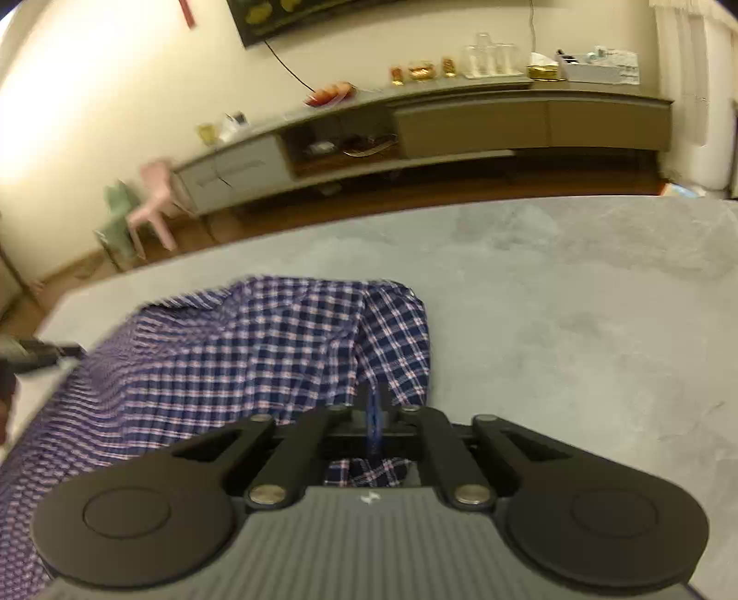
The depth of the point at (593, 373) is 14.3 centimeters.
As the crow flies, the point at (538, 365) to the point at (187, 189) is 181.3 centimeters.
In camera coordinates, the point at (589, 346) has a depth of 15.4 centimeters.
